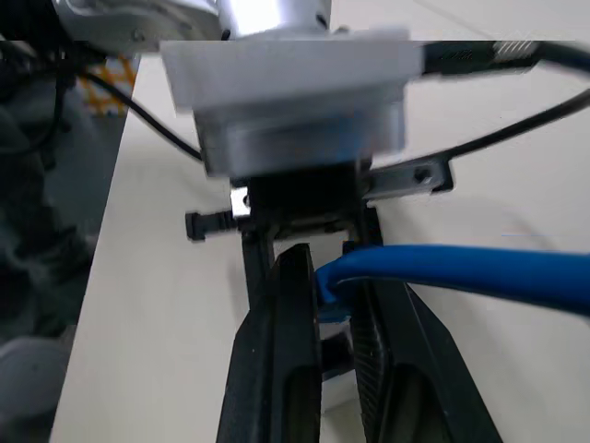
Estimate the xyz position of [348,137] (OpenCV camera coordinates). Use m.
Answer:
(0.014, -0.020, 0.086)

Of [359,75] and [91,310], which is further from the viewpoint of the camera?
[91,310]

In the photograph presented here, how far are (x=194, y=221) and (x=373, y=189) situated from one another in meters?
0.067

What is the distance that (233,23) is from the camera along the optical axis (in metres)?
0.138

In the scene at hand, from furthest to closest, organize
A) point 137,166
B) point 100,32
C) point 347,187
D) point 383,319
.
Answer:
point 137,166 → point 100,32 → point 347,187 → point 383,319

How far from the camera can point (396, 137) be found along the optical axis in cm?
8.8

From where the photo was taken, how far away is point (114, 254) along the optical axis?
219 millimetres

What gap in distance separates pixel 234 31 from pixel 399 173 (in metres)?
0.083

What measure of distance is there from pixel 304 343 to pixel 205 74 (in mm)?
54

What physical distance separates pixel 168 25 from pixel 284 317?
0.565 feet

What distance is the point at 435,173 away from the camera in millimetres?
127

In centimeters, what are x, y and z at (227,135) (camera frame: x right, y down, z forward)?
(-1.5, -2.0, 8.4)

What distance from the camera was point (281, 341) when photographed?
62 millimetres

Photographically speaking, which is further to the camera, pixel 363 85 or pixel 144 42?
pixel 144 42

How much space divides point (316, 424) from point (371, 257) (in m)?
0.031

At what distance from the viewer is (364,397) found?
0.071m

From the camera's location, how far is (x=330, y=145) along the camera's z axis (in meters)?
0.087

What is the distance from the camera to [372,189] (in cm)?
12.8

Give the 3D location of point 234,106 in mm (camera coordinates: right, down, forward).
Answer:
(-11, -24, 74)

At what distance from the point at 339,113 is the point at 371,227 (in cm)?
6.1

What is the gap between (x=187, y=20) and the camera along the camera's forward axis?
171 millimetres

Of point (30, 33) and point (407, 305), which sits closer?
point (407, 305)

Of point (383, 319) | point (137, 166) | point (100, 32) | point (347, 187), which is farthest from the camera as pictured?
point (137, 166)
